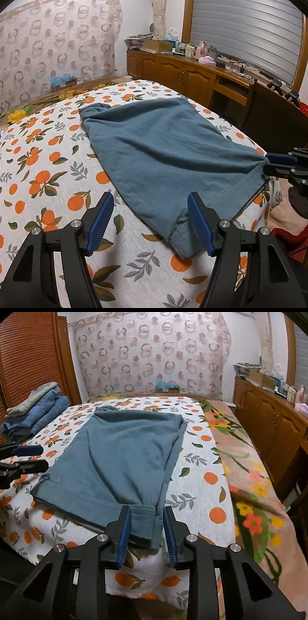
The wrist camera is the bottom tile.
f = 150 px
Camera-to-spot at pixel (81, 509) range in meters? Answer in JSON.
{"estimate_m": 0.164}
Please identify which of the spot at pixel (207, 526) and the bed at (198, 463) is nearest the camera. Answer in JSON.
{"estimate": "spot at pixel (207, 526)"}
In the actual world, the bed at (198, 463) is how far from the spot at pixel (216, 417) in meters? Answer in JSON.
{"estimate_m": 0.938}
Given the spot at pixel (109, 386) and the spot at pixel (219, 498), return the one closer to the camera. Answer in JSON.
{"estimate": "spot at pixel (219, 498)"}
